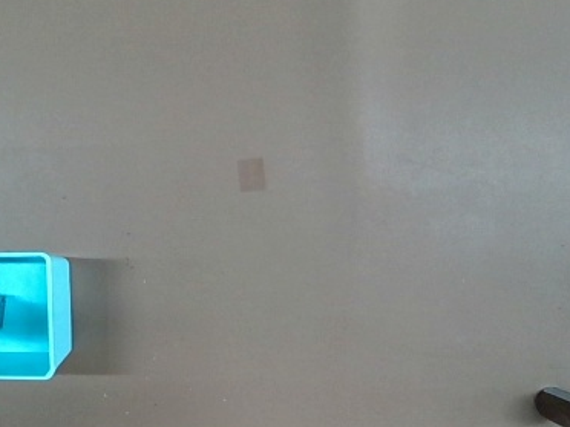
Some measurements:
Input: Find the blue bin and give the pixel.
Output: [52, 317]
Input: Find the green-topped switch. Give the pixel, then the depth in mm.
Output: I can't tell, because I don't see any green-topped switch.
